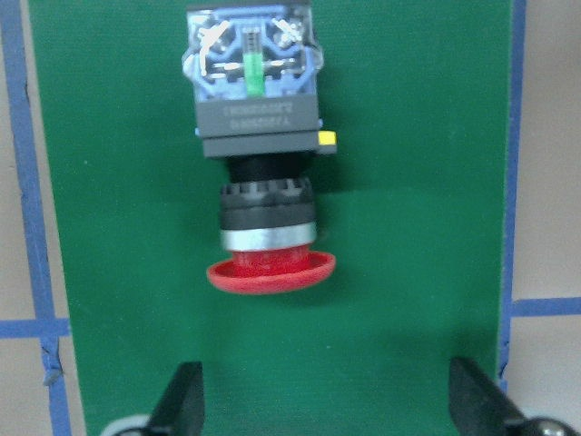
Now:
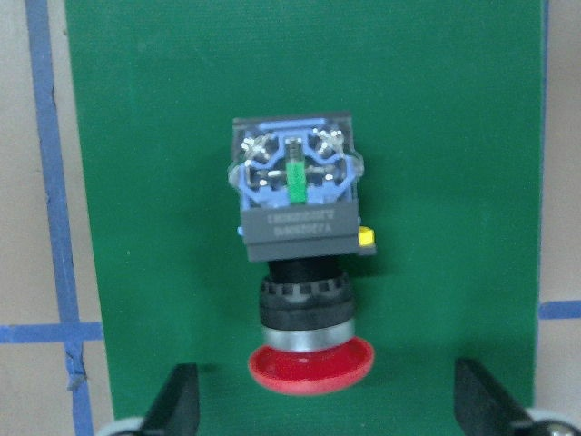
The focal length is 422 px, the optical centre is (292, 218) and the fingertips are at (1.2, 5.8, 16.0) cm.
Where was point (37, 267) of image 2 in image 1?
[12, 266]
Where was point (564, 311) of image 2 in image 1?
[534, 308]
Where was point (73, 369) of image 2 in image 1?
[50, 364]
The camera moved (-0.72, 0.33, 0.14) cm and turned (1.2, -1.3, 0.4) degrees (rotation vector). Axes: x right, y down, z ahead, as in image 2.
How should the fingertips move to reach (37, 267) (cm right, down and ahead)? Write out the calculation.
In image 1: (12, 266)
Lens distortion: small
Corrected for the turn = (12, 266) rotated by (-1.2, 1.3, -0.4) degrees = (25, 276)
Shift in x = 25 - 37 = -12 px
Pixels from centre = 25 - 292 = -267 px
Depth = (focal length × move right - pixels from centre × move ahead) / shift = (422 × (-0.72) - (-267) × 0.14) / (-12) = (-303.84 - (-37.38)) / (-12) = -266.46 / (-12) = 22.2 cm
Right of the camera = (x - centre x) × depth / focal length = (37 - 292) × 22.2 / 422 = -13.4 cm
Down from the camera = (y - centre y) × depth / focal length = (267 - 218) × 22.2 / 422 = 2.6 cm
From the fingertips = (right, down, depth) - fingertips = (-13.4, 2.6, 22.2) - (1.2, 5.8, 16.0) = (-14.6, -3.2, 6.2) cm
Between the fingers? no
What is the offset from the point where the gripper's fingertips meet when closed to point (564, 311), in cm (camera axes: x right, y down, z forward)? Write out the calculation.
In image 1: (534, 308)
Lens distortion: small
Corrected for the turn = (534, 308) rotated by (-1.2, 1.3, -0.4) degrees = (549, 317)
Shift in x = 549 - 564 = -15 px
Pixels from centre = 549 - 292 = 257 px
Depth = (focal length × move right - pixels from centre × move ahead) / shift = (422 × (-0.72) - 257 × 0.14) / (-15) = (-303.84 - 35.98) / (-15) = -339.82 / (-15) = 22.7 cm
Right of the camera = (x - centre x) × depth / focal length = (564 - 292) × 22.7 / 422 = 14.6 cm
Down from the camera = (y - centre y) × depth / focal length = (311 - 218) × 22.7 / 422 = 5.0 cm
From the fingertips = (right, down, depth) - fingertips = (14.6, 5.0, 22.7) - (1.2, 5.8, 16.0) = (13.4, -0.8, 6.7) cm
Between the fingers? no
